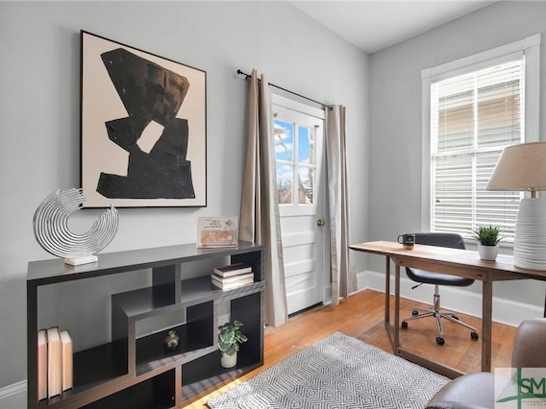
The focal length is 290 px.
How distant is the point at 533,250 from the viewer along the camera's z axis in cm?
158

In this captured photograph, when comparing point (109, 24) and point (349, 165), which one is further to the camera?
point (349, 165)

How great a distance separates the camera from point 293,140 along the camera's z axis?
2835 millimetres

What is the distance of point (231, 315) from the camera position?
7.22 feet

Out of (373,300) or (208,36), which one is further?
(373,300)

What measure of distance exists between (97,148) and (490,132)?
10.9ft

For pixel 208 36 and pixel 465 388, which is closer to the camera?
pixel 465 388

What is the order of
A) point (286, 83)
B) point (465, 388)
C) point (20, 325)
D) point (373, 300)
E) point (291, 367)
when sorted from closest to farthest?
1. point (465, 388)
2. point (20, 325)
3. point (291, 367)
4. point (286, 83)
5. point (373, 300)

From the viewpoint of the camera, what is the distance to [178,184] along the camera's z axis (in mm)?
2061

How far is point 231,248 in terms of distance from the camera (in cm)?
190

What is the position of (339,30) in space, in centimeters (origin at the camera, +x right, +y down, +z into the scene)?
(75, -194, 319)

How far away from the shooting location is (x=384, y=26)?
3.09 metres

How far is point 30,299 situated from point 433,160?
349 centimetres

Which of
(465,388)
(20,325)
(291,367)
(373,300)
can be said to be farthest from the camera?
(373,300)

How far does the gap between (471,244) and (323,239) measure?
1.50 metres

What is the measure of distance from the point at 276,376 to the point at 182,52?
2.32 metres

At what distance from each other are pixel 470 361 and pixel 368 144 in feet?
8.40

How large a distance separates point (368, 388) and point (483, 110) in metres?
2.74

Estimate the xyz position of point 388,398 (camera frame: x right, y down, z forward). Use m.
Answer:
(0.67, 1.12, 1.64)

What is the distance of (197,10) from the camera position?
2.18 m

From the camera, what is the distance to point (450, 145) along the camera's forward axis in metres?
3.01

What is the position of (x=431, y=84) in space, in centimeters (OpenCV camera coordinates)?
(175, -133, 313)

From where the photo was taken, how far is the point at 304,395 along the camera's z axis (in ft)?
5.60
